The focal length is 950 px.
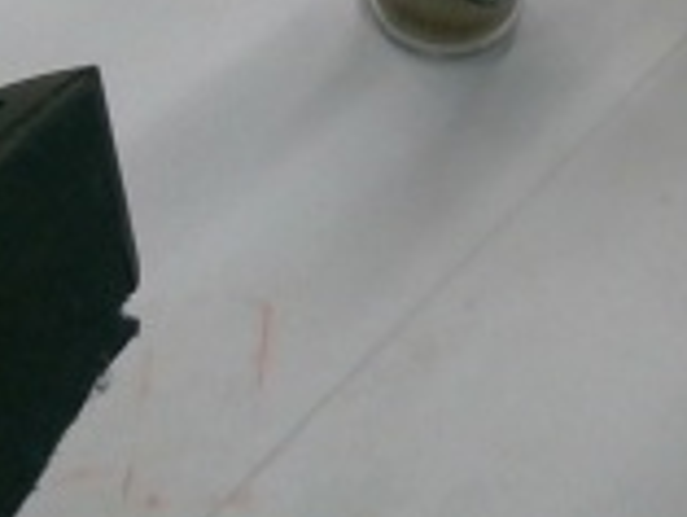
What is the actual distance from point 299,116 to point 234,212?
30mm

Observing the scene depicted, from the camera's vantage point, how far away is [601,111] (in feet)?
0.79

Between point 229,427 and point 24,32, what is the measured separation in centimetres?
10.9

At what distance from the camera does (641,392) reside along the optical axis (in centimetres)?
20.7

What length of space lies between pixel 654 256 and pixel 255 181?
0.10 meters

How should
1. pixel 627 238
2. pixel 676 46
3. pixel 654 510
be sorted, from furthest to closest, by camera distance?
pixel 676 46
pixel 627 238
pixel 654 510

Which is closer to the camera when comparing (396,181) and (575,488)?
(575,488)

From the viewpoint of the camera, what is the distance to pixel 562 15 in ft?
0.83

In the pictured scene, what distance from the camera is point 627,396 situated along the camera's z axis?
0.677ft

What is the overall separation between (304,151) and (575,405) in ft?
0.28

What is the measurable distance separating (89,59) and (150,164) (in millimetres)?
33

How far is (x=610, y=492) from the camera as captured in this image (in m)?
0.20

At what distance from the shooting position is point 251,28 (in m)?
0.24

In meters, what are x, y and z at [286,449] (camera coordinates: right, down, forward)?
(-0.010, 0.038, 0.200)

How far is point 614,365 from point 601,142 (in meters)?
0.06

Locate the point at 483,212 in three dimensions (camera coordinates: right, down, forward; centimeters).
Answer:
(3.4, -1.1, 22.5)

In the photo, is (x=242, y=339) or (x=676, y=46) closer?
(x=242, y=339)

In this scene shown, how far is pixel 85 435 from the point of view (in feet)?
0.66

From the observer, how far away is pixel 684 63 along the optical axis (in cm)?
24.8

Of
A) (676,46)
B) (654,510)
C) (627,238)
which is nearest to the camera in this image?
(654,510)

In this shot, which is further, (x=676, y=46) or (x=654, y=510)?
(x=676, y=46)

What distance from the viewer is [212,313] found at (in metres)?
0.21

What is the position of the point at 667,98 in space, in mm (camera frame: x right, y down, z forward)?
(86, -43, 242)
